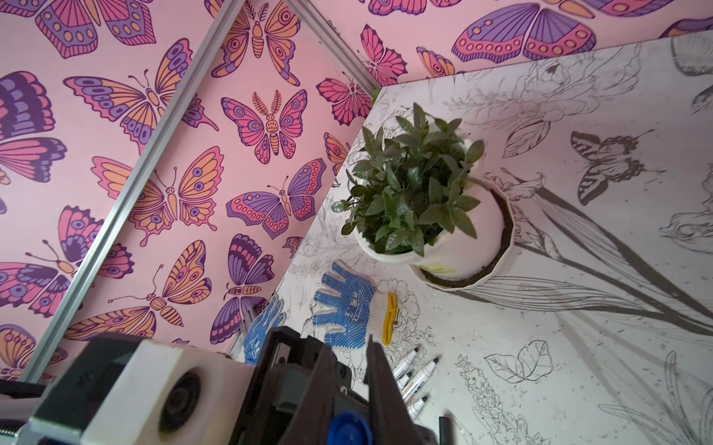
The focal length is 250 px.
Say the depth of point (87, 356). 9 cm.
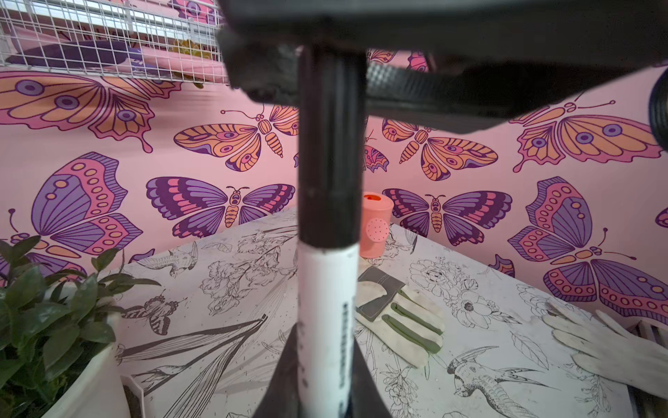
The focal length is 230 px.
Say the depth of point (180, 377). 29 cm.
